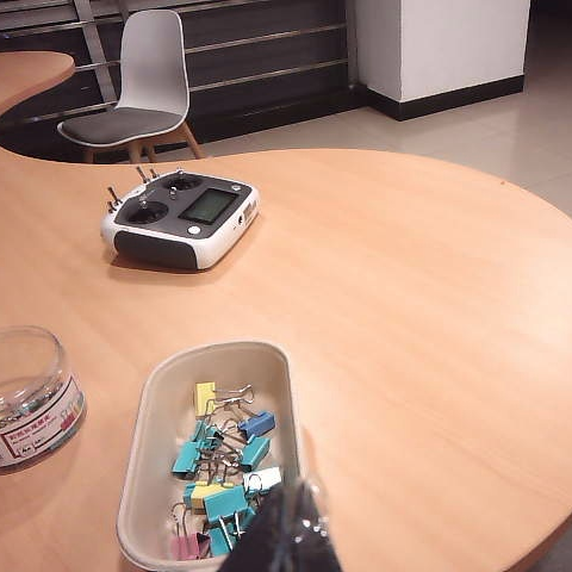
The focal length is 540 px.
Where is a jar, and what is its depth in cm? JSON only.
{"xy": [13, 399], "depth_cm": 40.8}
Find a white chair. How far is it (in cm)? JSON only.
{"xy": [143, 73], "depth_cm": 220.8}
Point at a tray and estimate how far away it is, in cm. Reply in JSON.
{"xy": [156, 412], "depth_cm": 40.6}
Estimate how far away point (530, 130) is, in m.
3.08
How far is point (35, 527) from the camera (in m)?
0.38
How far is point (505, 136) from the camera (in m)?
3.04
